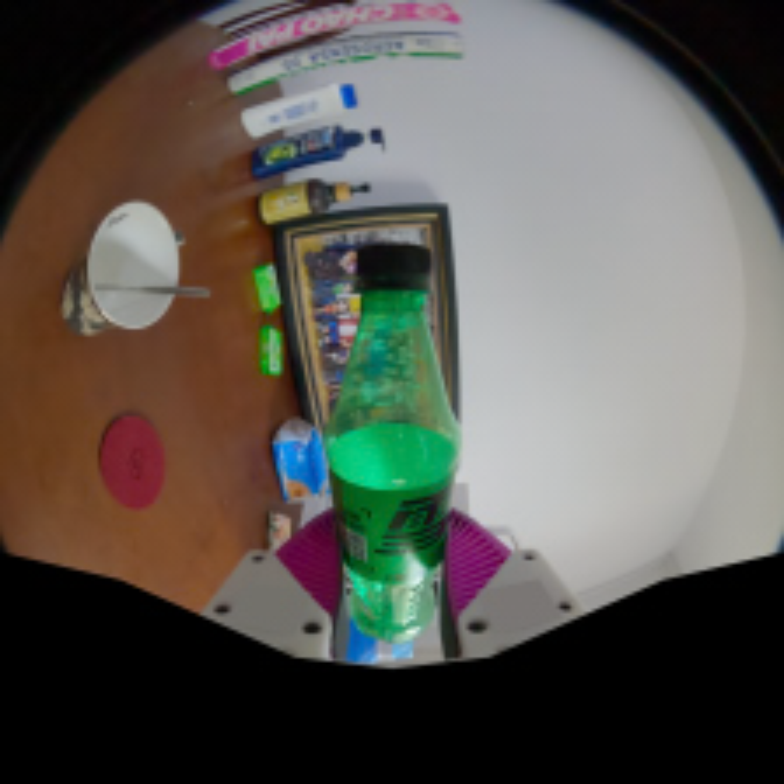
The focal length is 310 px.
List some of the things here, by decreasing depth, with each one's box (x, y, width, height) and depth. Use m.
framed picture: [276, 203, 182, 227], 0.558 m
blue snack package: [273, 420, 56, 80], 0.519 m
small green box: [259, 326, 25, 48], 0.497 m
small green box: [256, 262, 24, 53], 0.484 m
dark blue pump bottle: [252, 126, 112, 52], 0.380 m

